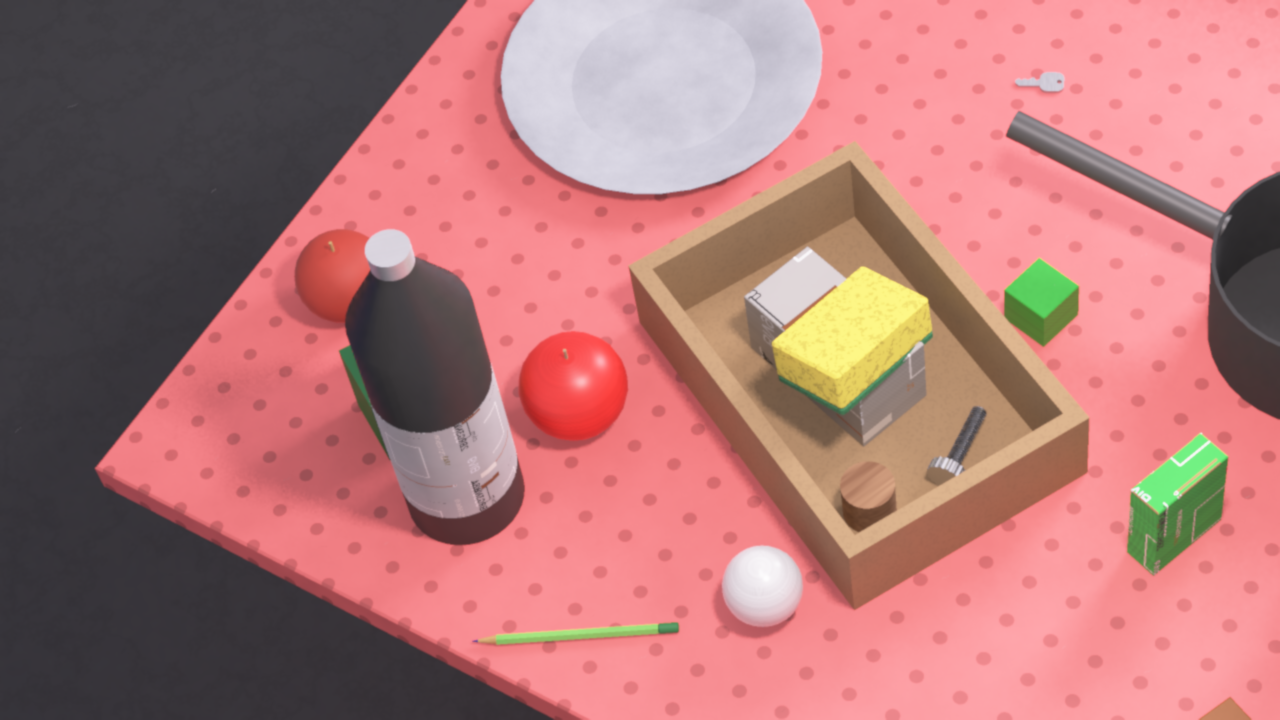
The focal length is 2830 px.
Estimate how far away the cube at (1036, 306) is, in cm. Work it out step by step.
Physical size ~ 5.3 cm
Endpoints: (1015, 326), (1067, 277)
Size in the image = sqrt((1067 - 1015)**2 + (326 - 277)**2) = 71 px
Distance = focal length * physical size / size in the image = 2830 * 5.3 / 71 = 211.3 cm
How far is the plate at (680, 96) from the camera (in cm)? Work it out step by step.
Physical size ~ 24.8 cm
Endpoints: (503, 96), (813, 96)
Size in the image = 813 - 503 = 310 px
Distance = focal length * physical size / size in the image = 2830 * 24.8 / 310 = 226.4 cm
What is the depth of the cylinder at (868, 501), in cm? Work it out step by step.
Physical size ~ 4.5 cm
Endpoints: (865, 462), (871, 525)
Size in the image = sqrt((871 - 865)**2 + (525 - 462)**2) = 63 px
Distance = focal length * physical size / size in the image = 2830 * 4.5 / 63 = 202.1 cm
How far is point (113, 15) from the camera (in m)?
3.41
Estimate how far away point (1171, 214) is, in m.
2.04
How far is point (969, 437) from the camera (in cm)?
204.2
